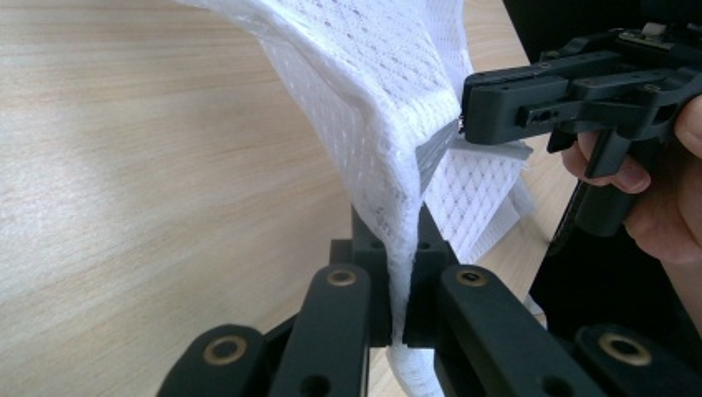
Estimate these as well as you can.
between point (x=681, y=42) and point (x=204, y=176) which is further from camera point (x=681, y=42)
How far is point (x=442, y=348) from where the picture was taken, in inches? 2.9
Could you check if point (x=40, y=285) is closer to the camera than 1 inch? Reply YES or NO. NO
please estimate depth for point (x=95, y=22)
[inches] 4.3
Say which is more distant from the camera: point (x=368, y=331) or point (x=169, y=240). point (x=169, y=240)
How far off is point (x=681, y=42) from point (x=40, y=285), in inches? 9.7
